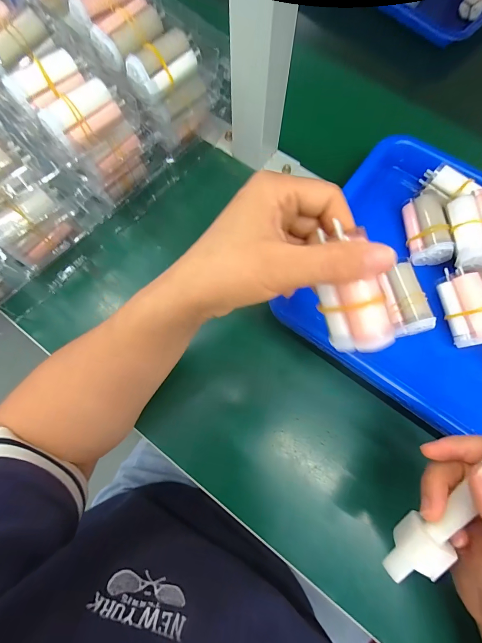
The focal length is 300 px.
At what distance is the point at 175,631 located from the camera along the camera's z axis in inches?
6.68

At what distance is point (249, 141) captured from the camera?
12.86 inches

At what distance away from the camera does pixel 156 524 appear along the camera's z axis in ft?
0.845

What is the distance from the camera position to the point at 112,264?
1.110 ft

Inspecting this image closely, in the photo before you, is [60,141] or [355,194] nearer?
[60,141]

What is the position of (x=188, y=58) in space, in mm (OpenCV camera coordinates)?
(-48, -241, 279)

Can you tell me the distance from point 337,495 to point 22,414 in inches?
11.33

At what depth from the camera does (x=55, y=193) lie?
28.0cm

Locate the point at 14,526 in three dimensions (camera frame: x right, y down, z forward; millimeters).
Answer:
(-126, 114, 170)

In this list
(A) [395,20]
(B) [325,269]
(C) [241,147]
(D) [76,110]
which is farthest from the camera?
(A) [395,20]

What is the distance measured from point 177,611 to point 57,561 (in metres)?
0.075

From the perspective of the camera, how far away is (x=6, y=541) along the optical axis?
16.1cm

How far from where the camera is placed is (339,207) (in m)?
0.175

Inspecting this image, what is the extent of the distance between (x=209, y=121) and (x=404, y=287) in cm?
29.4

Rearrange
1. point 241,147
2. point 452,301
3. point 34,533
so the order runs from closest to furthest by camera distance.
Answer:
point 34,533 → point 452,301 → point 241,147

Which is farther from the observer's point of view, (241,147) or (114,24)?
(241,147)

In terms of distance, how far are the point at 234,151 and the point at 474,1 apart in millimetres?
408

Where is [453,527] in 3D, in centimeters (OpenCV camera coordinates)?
(12.9, 12.5, 18.5)

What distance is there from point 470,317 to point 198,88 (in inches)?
13.28

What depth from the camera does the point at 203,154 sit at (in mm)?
361

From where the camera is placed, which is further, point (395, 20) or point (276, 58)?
point (395, 20)

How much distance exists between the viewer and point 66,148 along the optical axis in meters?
0.255

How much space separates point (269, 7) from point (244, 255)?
0.648 feet
